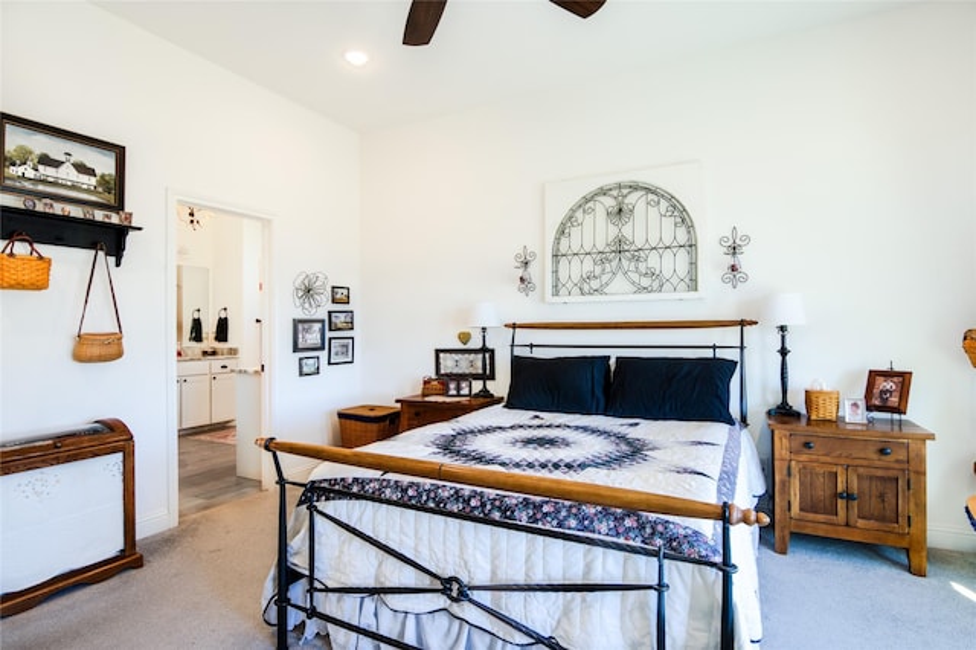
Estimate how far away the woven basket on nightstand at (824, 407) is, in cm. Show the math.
Opposite edges: (805, 405), (839, 405)
Actual span ≈ 19.1 cm
Span in the image = 839 − 805 = 34 px
Focal length ≈ 510 px
Depth = focal length × actual span / span in the image = 510 × 19.1 / 34 = 286.5 cm
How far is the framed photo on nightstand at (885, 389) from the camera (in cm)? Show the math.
Opposite edges: (864, 393), (909, 393)
Actual span ≈ 24.9 cm
Span in the image = 909 − 864 = 45 px
Depth = focal length × actual span / span in the image = 510 × 24.9 / 45 = 282.2 cm
